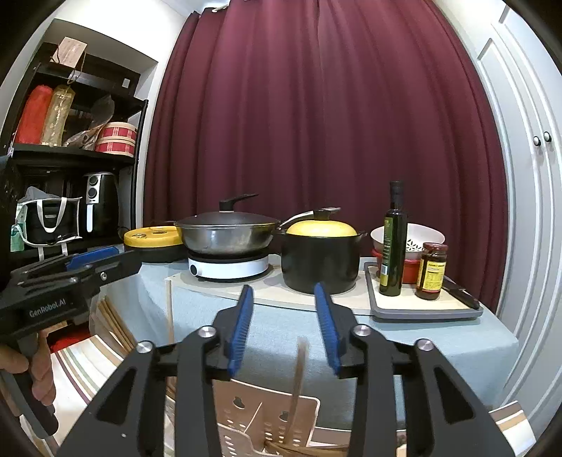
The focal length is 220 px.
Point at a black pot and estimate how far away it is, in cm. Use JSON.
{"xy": [319, 265], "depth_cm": 50.5}
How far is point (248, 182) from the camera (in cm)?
97.5
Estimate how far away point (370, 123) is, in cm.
73.4
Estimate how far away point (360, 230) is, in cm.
81.9
